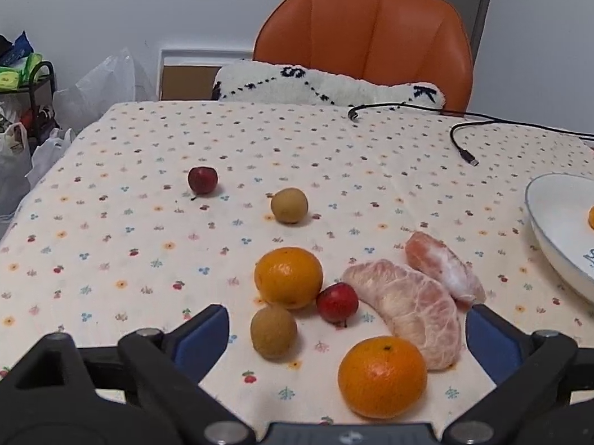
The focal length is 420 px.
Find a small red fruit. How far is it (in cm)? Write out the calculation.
Position in the image: (336, 303)
Opposite edges: (325, 320), (349, 285)
Apparent span = √((349 - 325)² + (320 - 285)²) = 42 px
Real span ≈ 2.4 cm
Depth = focal length · real span / apparent span = 420 · 2.4 / 42 = 24.0 cm
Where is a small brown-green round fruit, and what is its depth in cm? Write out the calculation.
Position in the image: (273, 328)
Opposite edges: (255, 314), (290, 349)
Apparent span = √((290 - 255)² + (349 - 314)²) = 49 px
Real span ≈ 2.5 cm
Depth = focal length · real span / apparent span = 420 · 2.5 / 49 = 21.4 cm
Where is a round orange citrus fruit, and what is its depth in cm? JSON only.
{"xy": [383, 377], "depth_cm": 17.8}
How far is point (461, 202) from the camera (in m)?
0.38
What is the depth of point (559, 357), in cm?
8.6
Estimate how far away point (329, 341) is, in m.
0.23
